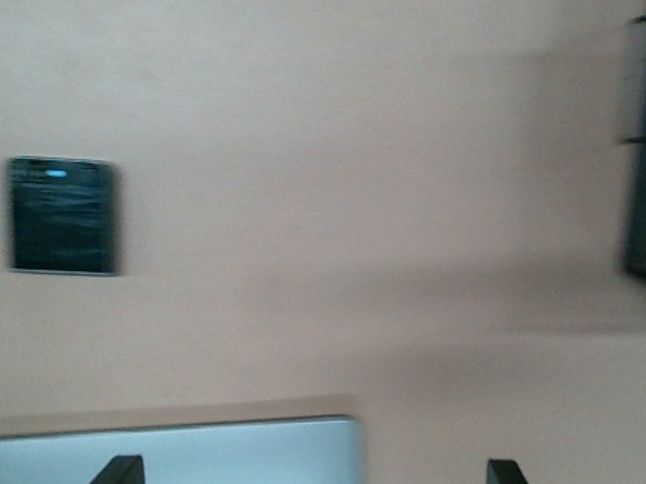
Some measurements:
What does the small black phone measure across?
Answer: About 75 millimeters
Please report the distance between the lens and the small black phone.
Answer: About 418 millimeters
